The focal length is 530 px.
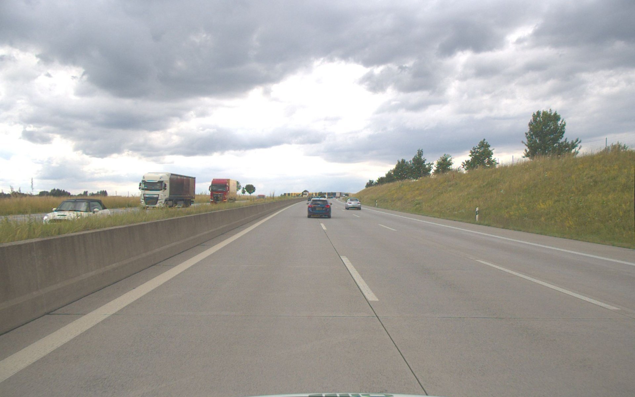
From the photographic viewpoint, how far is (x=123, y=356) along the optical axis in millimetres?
5138

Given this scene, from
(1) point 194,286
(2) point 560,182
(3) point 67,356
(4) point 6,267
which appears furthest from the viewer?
(2) point 560,182

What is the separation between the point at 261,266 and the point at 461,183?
62615 mm

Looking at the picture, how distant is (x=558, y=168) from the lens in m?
46.0

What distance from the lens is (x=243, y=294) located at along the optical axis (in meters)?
8.42

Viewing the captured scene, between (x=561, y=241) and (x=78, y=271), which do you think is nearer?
(x=78, y=271)

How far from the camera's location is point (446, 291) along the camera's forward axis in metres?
8.92

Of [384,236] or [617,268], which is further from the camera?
[384,236]

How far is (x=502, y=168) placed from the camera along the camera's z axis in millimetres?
62709

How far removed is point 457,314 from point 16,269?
5573 millimetres

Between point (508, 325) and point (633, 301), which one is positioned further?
point (633, 301)

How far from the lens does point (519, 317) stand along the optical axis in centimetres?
712

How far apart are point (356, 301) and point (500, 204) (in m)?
38.8

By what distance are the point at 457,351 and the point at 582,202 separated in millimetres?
30814

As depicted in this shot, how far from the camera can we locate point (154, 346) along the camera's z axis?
5.45 m

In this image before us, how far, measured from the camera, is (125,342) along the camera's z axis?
556cm

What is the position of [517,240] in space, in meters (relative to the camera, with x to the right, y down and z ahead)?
(7.45, 1.64, 20.49)

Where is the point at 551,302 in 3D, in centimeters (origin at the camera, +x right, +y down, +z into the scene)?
(349, 155, 813)

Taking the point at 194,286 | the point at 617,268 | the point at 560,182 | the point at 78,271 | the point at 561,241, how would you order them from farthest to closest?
1. the point at 560,182
2. the point at 561,241
3. the point at 617,268
4. the point at 194,286
5. the point at 78,271

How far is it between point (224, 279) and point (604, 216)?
24.7 metres

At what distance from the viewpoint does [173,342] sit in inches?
222

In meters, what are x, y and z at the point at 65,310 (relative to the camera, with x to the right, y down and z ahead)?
(-3.44, 1.47, 7.14)

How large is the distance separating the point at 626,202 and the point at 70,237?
27.8 m
